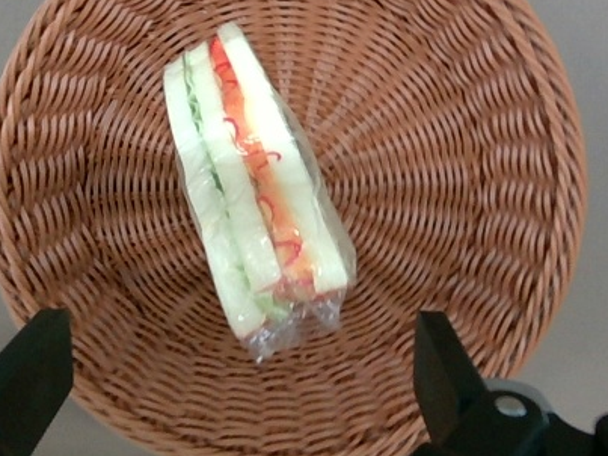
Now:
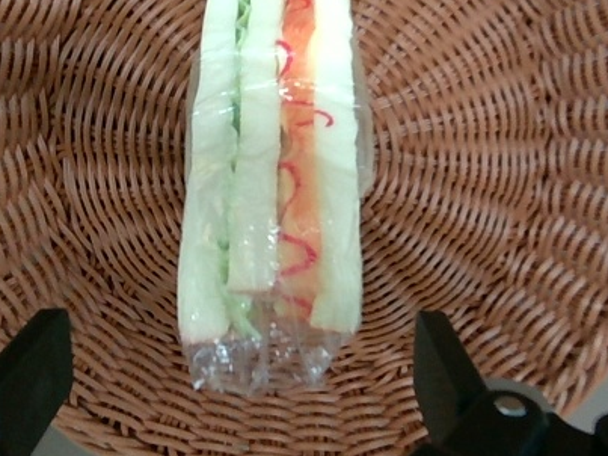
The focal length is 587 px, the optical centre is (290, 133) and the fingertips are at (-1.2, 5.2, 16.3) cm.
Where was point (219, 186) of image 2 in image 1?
[222, 230]
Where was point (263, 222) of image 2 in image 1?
[255, 239]
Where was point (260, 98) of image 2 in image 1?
[227, 162]
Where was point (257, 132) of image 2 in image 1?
[232, 183]
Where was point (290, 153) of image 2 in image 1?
[261, 189]
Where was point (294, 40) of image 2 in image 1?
[234, 113]
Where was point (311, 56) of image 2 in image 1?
[249, 119]
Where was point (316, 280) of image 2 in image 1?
[306, 261]
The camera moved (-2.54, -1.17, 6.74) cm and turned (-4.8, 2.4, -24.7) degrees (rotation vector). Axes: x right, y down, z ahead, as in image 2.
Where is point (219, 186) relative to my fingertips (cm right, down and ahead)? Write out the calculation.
In image 1: (222, 230)
Lens distortion: small
Corrected for the turn = (222, 230) rotated by (4.8, -2.4, 24.7) degrees = (174, 140)
Parallax in y = 140 − 186 = -46 px
Pixels from centre = 140 − 133 = 7 px
Depth = (focal length × move down − pixels from centre × move ahead) / parallax = (587 × (-1.17) − 7 × 6.74) / (-46) = (-686.79 − 47.18) / (-46) = -733.97 / (-46) = 16.0 cm
Right of the camera = (x − centre x) × depth / focal length = (219 − 290) × 16.0 / 587 = -1.9 cm
Down from the camera = (y − centre y) × depth / focal length = (186 − 133) × 16.0 / 587 = 1.4 cm
Offset = (right, down, depth) − fingertips = (-1.9, 1.4, 16.0) − (-1.2, 5.2, 16.3) = (-0.7, -3.8, -0.3) cm
Would closing now pinch that exact spot? no
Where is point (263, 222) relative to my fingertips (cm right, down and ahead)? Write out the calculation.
In image 1: (255, 239)
Lens distortion: small
Corrected for the turn = (255, 239) rotated by (4.8, -2.4, 24.7) degrees = (201, 161)
Parallax in x = 201 − 263 = -62 px
Pixels from centre = 201 − 290 = -89 px
Depth = (focal length × move right − pixels from centre × move ahead) / parallax = (587 × (-2.54) − (-89) × 6.74) / (-62) = (-1490.98 − (-599.86)) / (-62) = -891.12 / (-62) = 14.4 cm
Right of the camera = (x − centre x) × depth / focal length = (263 − 290) × 14.4 / 587 = -0.7 cm
Down from the camera = (y − centre y) × depth / focal length = (222 − 133) × 14.4 / 587 = 2.2 cm
Offset = (right, down, depth) − fingertips = (-0.7, 2.2, 14.4) − (-1.2, 5.2, 16.3) = (0.5, -3.0, -1.9) cm
Would closing now pinch that exact spot? no
